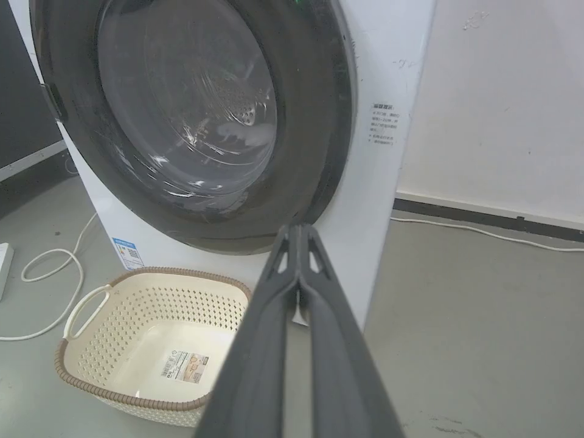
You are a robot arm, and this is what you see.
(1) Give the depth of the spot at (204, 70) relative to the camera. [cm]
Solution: The z-distance from the camera to the spot at (204, 70) is 42.1 cm.
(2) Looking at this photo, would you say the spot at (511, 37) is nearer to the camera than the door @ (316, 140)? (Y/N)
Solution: N
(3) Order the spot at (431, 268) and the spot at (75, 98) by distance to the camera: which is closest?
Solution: Comparing the spot at (431, 268) with the spot at (75, 98), the nearer to the camera is the spot at (75, 98).
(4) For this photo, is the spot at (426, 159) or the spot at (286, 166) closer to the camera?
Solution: Comparing the spot at (426, 159) with the spot at (286, 166), the nearer to the camera is the spot at (286, 166).
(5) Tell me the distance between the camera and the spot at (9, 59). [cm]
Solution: The range from the camera to the spot at (9, 59) is 89.4 cm.
